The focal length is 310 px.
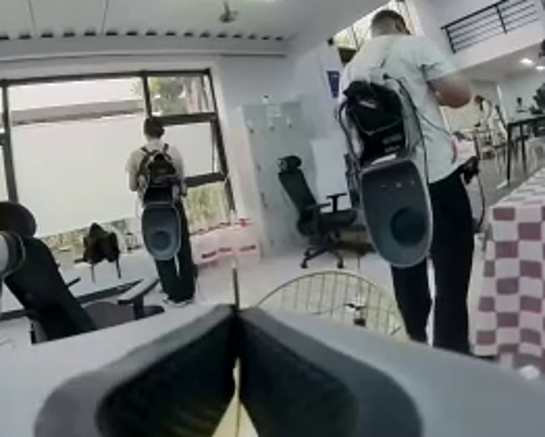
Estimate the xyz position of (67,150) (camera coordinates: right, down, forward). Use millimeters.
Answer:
(-2580, -778, 3399)

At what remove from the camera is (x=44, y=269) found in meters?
1.06

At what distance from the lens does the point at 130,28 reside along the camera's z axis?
3.11 m

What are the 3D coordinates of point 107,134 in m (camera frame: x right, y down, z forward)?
(-2.164, -1.054, 3.655)

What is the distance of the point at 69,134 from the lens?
11.119 feet

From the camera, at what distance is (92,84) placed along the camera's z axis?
136.27 inches

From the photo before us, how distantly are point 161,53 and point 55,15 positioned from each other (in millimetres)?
1435

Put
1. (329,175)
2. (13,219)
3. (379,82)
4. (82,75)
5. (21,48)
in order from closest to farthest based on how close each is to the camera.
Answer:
(13,219) < (379,82) < (21,48) < (82,75) < (329,175)

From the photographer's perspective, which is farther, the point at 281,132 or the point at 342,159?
the point at 342,159

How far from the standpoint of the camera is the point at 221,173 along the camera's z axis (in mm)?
4500

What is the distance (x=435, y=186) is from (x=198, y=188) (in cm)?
347.9

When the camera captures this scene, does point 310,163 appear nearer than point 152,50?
No

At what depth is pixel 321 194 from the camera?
14.618 feet

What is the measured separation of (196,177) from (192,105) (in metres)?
1.08

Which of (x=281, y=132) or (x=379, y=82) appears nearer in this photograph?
(x=379, y=82)

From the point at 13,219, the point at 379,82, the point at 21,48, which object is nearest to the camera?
the point at 13,219

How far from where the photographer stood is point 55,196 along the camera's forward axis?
337.3 cm

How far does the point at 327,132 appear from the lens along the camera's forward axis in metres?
5.33

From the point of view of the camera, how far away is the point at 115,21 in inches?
113.64

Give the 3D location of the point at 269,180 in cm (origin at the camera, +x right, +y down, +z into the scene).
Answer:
(-3.4, -47.9, 394.4)

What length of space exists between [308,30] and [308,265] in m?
3.44

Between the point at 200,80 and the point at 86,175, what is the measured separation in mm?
2152

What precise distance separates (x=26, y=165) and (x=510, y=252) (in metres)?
4.46
